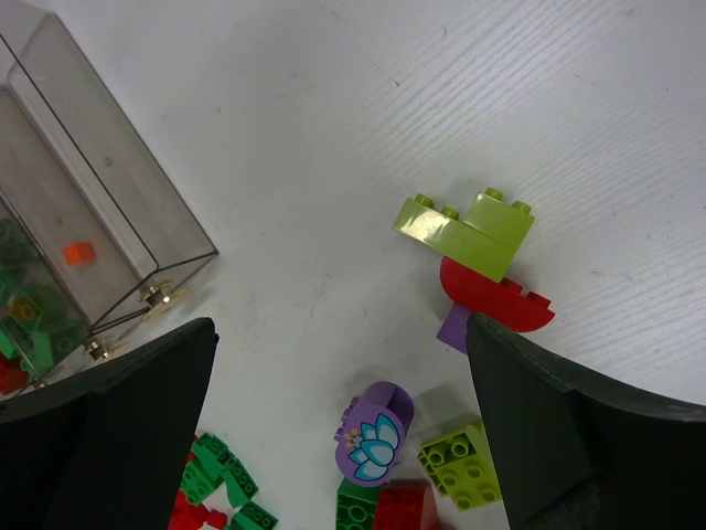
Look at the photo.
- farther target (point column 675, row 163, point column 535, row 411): point column 675, row 163
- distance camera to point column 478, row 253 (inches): 8.9
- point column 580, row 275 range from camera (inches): 9.7
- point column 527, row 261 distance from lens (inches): 10.0
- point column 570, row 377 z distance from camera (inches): 3.5
